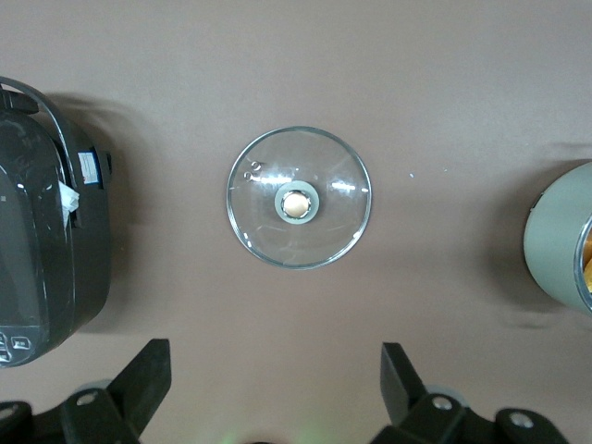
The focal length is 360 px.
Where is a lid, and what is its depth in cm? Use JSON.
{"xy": [299, 193], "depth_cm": 55.1}
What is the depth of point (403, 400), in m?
0.12
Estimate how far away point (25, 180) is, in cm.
42.1
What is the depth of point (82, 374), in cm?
67.9
